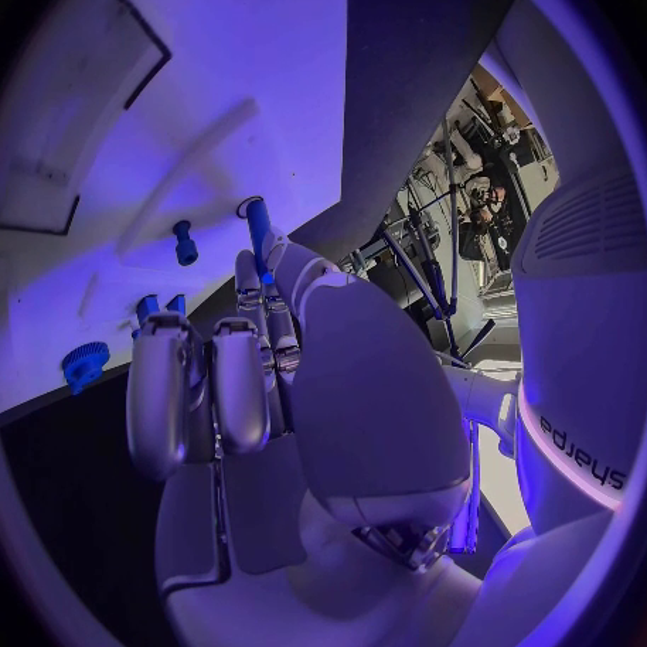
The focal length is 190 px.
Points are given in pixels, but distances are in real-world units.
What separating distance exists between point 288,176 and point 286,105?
5.5cm

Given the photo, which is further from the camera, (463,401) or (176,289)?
(463,401)

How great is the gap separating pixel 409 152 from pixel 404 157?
0.010 meters

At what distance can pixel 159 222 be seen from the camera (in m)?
0.080

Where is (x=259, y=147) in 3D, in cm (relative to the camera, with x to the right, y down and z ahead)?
(-3.6, -8.0, 8.7)

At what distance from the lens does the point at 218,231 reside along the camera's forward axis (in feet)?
0.422

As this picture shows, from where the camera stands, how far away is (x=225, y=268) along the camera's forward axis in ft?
0.641

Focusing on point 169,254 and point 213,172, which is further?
point 169,254

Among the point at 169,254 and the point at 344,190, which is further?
the point at 344,190

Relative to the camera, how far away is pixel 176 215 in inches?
3.37

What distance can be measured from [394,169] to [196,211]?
24.0 centimetres

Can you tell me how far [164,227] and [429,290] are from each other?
0.732 metres

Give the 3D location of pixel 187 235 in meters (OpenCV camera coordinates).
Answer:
(-0.085, -0.044, 0.096)

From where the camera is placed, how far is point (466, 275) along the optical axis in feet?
8.872

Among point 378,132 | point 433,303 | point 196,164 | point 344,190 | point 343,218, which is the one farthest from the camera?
point 433,303

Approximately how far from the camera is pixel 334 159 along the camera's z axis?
141 mm

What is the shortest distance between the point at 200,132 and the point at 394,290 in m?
1.475

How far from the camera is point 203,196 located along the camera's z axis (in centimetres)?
8.8

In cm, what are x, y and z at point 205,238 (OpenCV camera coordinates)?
(-9.0, -5.2, 12.4)

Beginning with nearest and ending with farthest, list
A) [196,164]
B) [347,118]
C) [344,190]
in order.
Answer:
[196,164]
[347,118]
[344,190]

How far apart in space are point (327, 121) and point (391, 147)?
4.26 inches

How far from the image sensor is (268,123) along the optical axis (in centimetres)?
7.7

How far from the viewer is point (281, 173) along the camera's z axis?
119 mm
